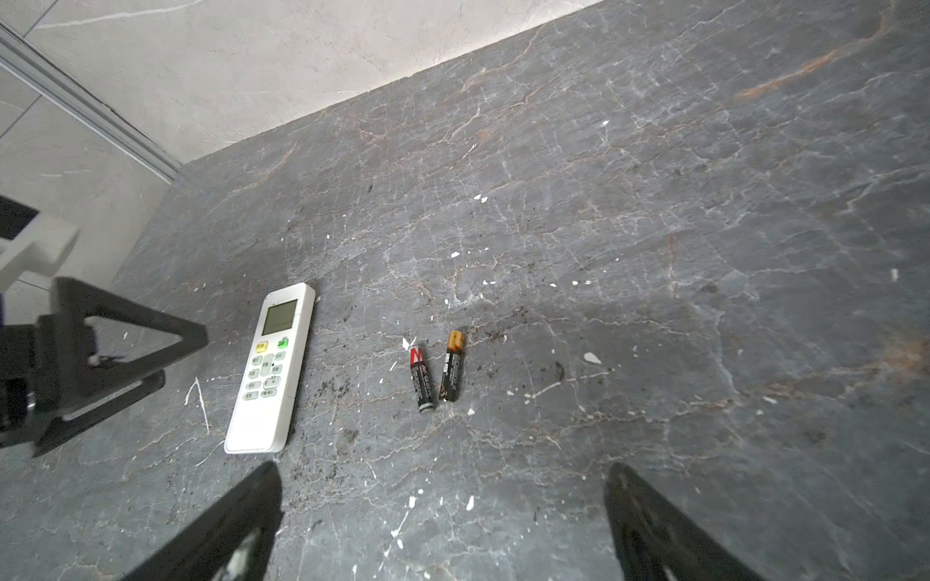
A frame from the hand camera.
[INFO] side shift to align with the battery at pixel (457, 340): 1 cm to the right
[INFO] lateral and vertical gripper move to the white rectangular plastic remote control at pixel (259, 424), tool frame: 14 cm to the left, 11 cm down
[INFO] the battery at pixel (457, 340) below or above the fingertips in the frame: above
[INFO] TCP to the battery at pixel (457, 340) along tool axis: 12 cm
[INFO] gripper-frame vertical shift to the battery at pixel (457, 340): 4 cm down
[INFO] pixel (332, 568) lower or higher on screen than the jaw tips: lower
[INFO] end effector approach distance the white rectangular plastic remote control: 12 cm
